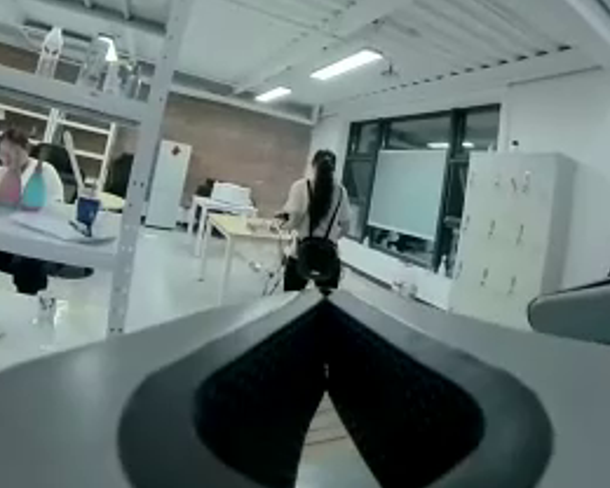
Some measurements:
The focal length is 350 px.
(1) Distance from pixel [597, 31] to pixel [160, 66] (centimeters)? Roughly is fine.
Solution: About 273 cm, straight-line.
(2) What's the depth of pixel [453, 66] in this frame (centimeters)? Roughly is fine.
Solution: 351 cm, roughly.
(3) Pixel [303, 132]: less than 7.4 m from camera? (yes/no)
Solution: yes
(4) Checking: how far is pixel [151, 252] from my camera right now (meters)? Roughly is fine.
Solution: Close to 4.49 m.
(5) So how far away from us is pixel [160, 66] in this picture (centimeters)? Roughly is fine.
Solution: About 86 cm.
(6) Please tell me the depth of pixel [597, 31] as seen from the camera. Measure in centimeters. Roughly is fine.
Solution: Around 168 cm.
